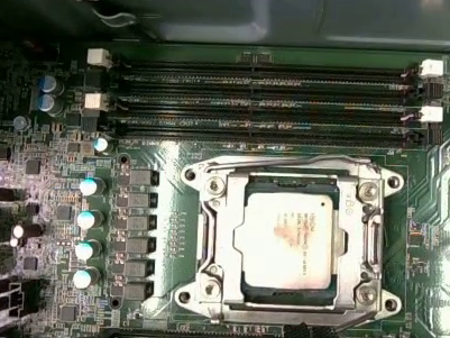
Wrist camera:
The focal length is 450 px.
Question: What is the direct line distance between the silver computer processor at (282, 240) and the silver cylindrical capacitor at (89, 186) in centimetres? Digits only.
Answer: 9.0

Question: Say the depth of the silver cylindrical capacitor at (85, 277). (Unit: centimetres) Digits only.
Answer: 19.6

